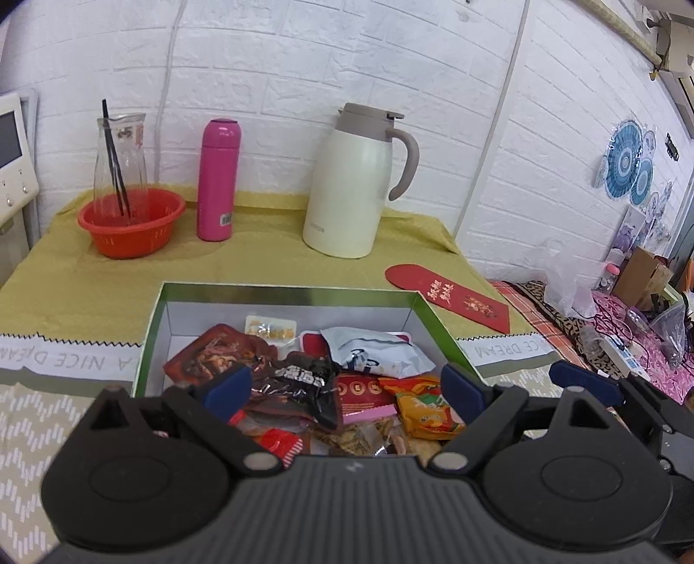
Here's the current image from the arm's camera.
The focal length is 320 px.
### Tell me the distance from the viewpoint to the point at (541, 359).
It's about 0.432 m away.

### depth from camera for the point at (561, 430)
Approximately 0.063 m.

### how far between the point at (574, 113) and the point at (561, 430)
My estimate is 0.949 m.

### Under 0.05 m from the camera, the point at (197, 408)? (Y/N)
N

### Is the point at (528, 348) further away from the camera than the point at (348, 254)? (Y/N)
N

